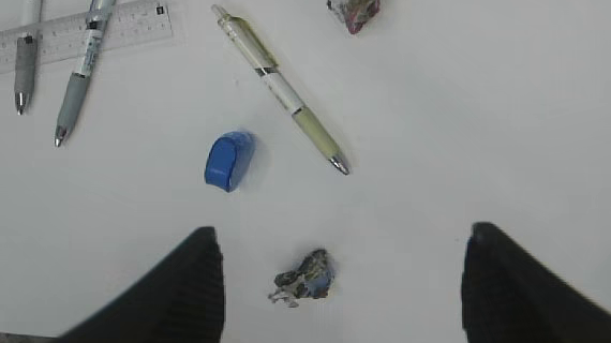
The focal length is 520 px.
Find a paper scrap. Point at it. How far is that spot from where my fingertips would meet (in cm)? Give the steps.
Where the fingertips would meet: pixel (339, 240), depth ≈ 12.1 cm
Paper scrap: pixel (303, 279), depth ≈ 34.3 cm
Forward = object depth - fingertip depth = 34.3 - 12.1 = 22.2 cm
Right of the fingertips ≈ -2.5 cm
Down from the fingertips ≈ 7.2 cm
Distance = √(forward² + right² + down²) = √(22.2² + (-2.5)² + 7.2²) = 23.5 cm
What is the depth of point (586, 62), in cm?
34.0
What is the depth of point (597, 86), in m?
0.340
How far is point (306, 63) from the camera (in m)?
0.365
